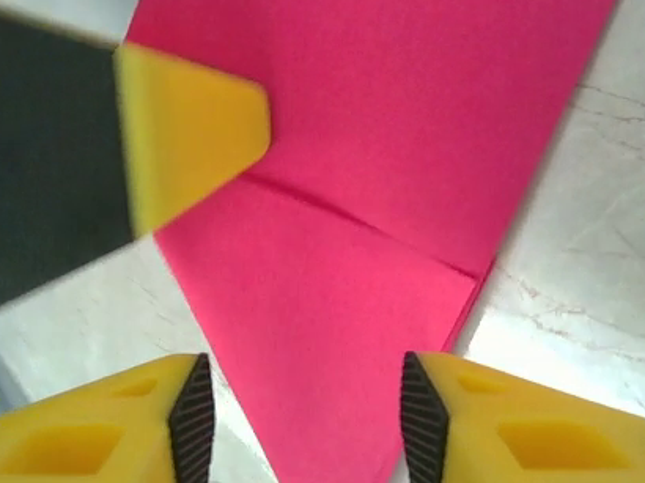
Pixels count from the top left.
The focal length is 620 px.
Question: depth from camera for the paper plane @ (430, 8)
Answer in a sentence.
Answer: I'd say 143 mm.

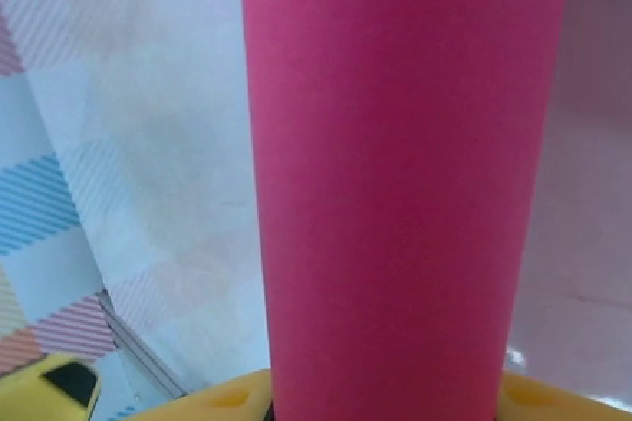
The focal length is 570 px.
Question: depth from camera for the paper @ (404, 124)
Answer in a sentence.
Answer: I'd say 50 mm.

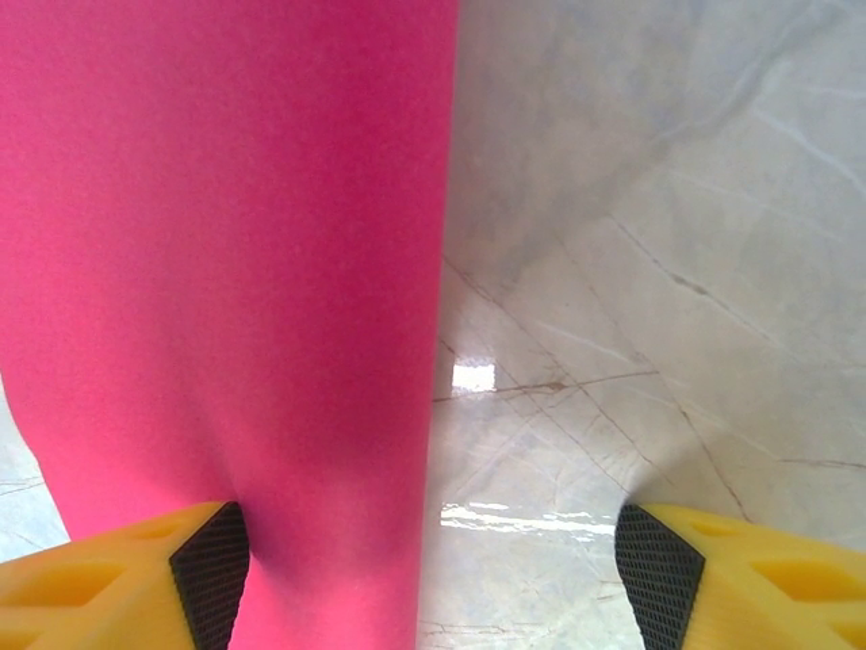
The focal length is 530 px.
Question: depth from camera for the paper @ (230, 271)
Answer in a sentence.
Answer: I'd say 76 mm.

